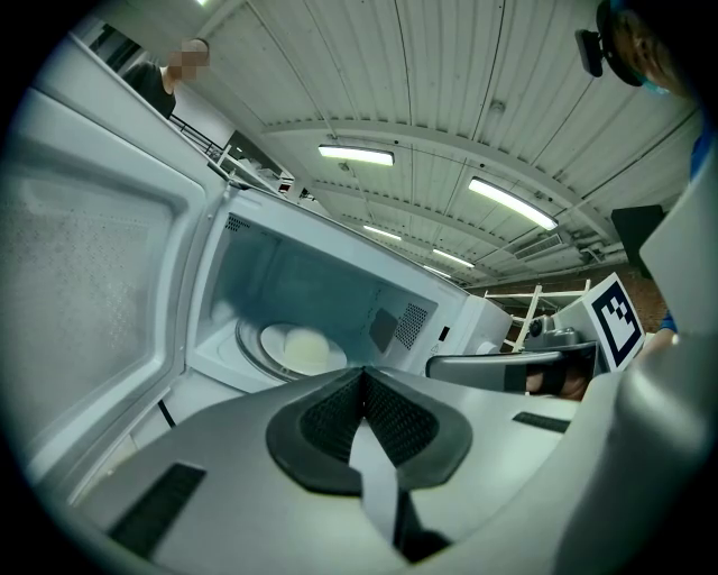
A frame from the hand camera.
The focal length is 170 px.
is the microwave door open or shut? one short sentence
The microwave door is open.
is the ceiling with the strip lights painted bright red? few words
No, it's whitish
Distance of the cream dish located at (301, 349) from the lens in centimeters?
25.0 centimetres.
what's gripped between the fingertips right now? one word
Nothing
